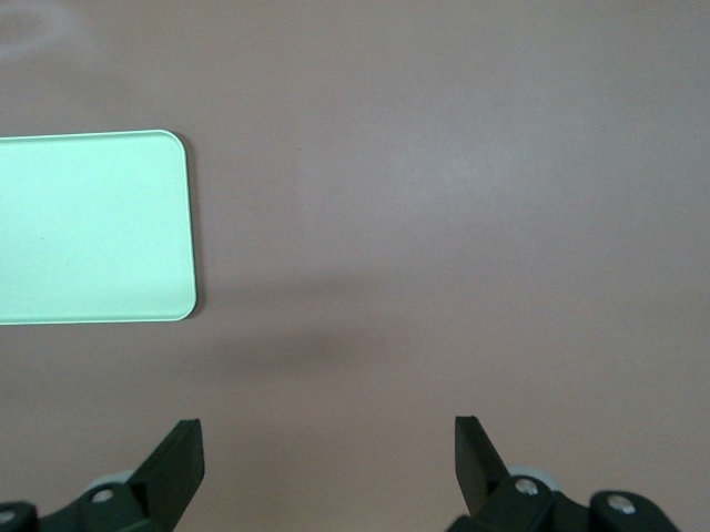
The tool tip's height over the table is forty-four centimetres.
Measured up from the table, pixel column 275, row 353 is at zero centimetres.
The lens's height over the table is fifty-nine centimetres.
